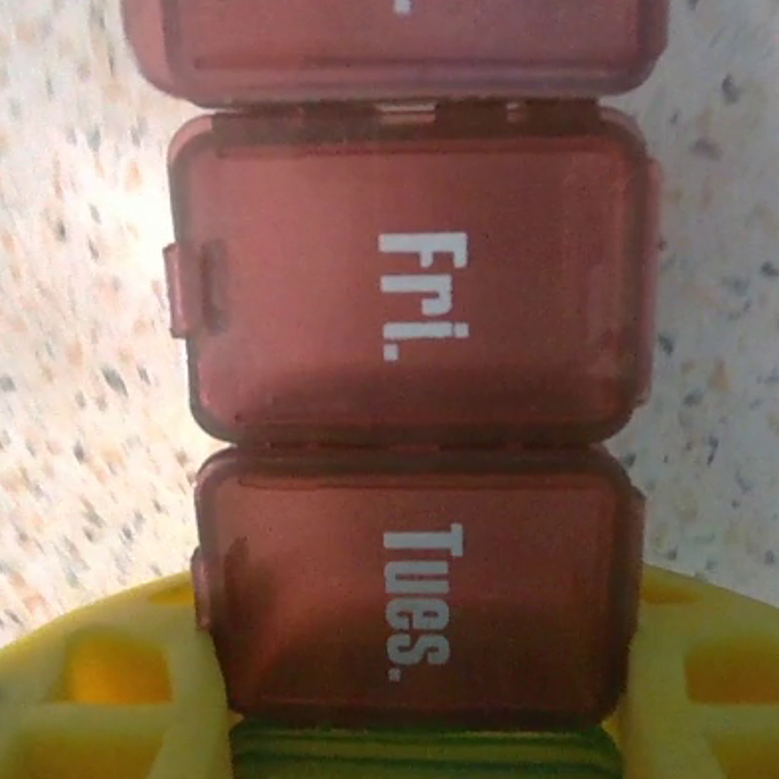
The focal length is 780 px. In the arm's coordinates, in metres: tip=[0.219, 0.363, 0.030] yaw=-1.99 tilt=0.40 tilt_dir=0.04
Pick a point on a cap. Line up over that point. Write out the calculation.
Cap: at (382, 586)
Spot straight below the gripper: (429, 599)
Gap right in the image: about 0.000 m
Gap up in the image: about 0.013 m
Image right, in the arm's axes = (cos(yaw), sin(yaw)) = (cos(-1.99), sin(-1.99)) = (-0.407, -0.913)
Image up, in the arm's axes = (-sin(yaw), cos(yaw)) = (0.913, -0.407)
Move = gap right * image right + gap up * image up = 0.000 * (-0.407, -0.913) + 0.013 * (0.913, -0.407) = (0.012, -0.005) m
Goal = tip + move = (0.219, 0.363) + (0.012, -0.005) = (0.231, 0.358) m
Length of the move = sqrt(0.012^2 + (-0.005)^2) = 0.013 m
Lined up already (within 0.02 m)? 0.013 < 0.02, so yes
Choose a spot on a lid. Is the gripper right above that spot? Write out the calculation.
Lid: at (400, 275)
Spot straight below the gripper: (429, 599)
Gap right in the image: about 0.003 m
Gap up in the image: about 0.041 m
Image right, in the arm's axes = (cos(yaw), sin(yaw)) = (cos(-1.99), sin(-1.99)) = (-0.407, -0.913)
Image up, in the arm's axes = (-sin(yaw), cos(yaw)) = (0.913, -0.407)
Move = gap right * image right + gap up * image up = 0.003 * (-0.407, -0.913) + 0.041 * (0.913, -0.407) = (0.036, -0.019) m
Goal = tip + move = (0.219, 0.363) + (0.036, -0.019) = (0.255, 0.344) m
Length of the move = sqrt(0.036^2 + (-0.019)^2) = 0.041 m
Lined up (within 0.02 m)? 0.041 >= 0.02, so no
